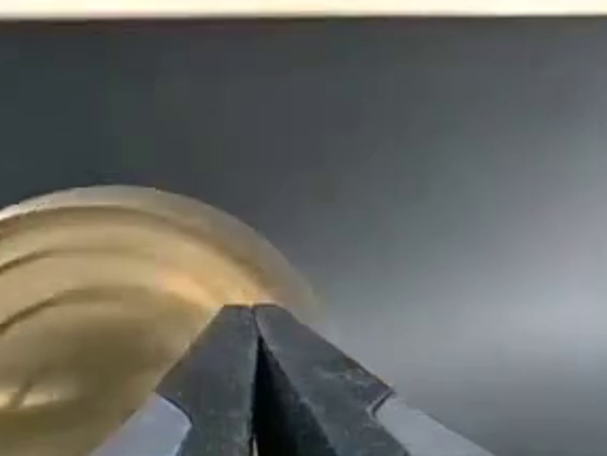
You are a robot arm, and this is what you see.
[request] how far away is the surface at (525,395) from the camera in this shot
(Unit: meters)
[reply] 0.190 meters
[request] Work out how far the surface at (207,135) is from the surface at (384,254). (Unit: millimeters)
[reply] 53 millimeters
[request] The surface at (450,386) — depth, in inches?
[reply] 7.1 inches
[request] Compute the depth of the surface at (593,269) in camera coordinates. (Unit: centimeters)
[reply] 20.5 centimeters
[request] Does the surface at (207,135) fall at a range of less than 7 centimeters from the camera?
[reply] Nope
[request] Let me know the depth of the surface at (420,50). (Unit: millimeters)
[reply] 184 millimeters
